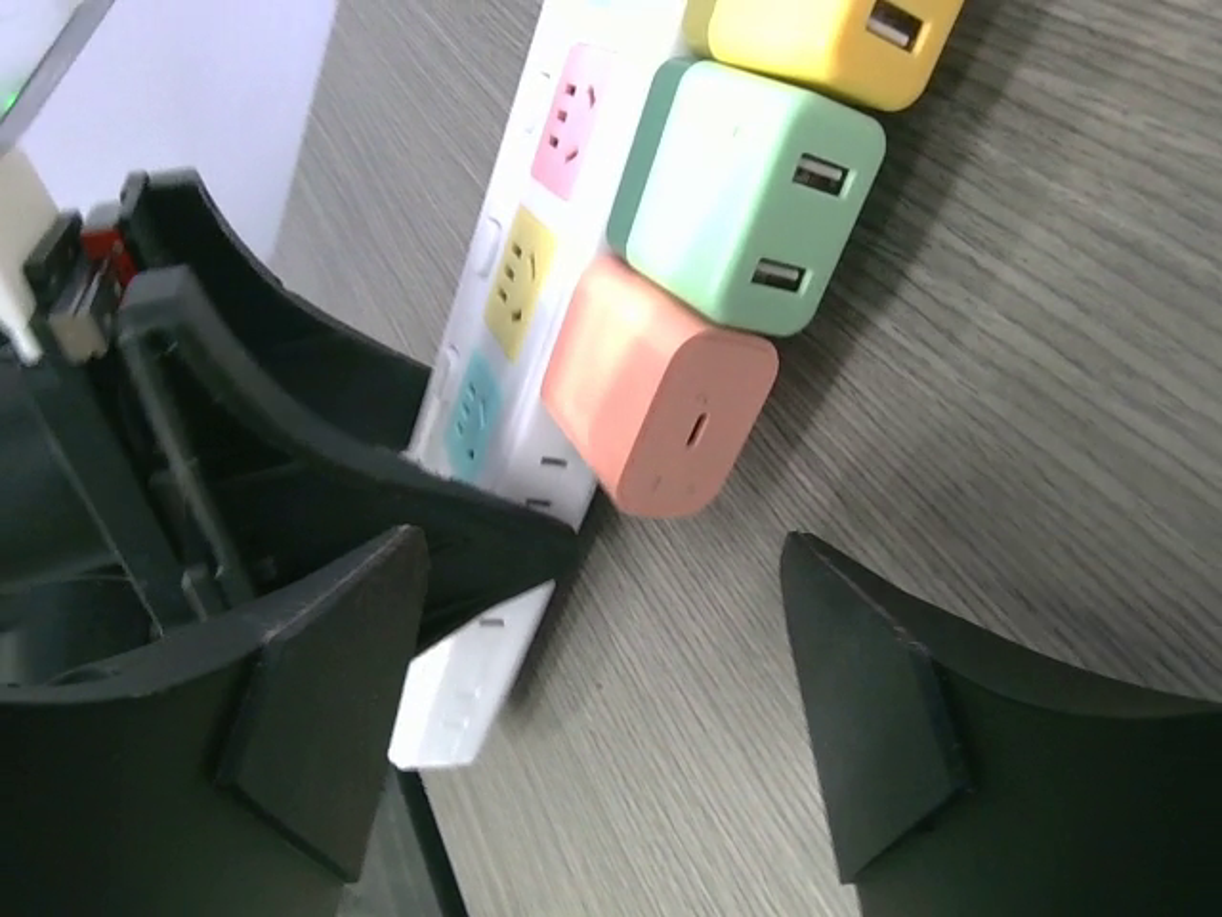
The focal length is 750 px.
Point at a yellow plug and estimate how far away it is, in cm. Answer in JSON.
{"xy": [867, 52], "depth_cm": 12.2}
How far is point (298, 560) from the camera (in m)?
0.160
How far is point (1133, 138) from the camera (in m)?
0.123
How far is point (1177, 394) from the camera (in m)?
0.117
